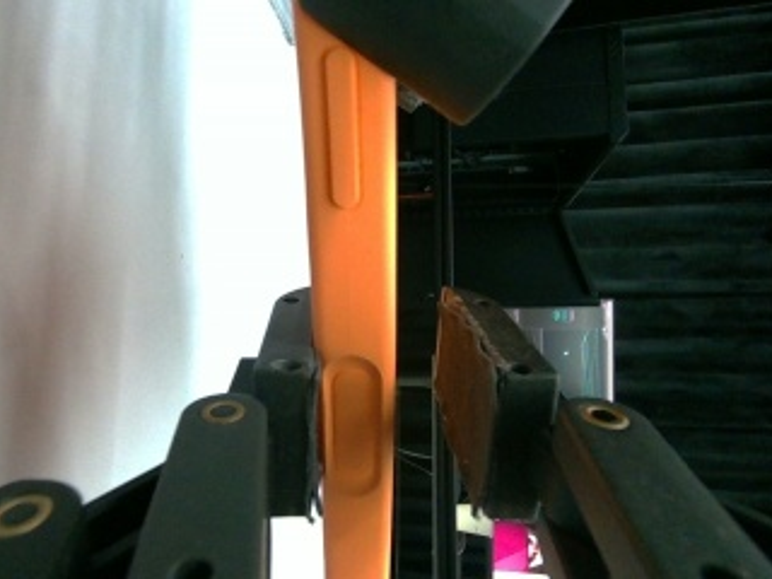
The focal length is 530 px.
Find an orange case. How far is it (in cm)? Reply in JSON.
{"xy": [346, 88], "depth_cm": 8.1}
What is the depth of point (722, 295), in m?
1.458
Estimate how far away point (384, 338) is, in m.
0.077
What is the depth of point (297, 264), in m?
0.336
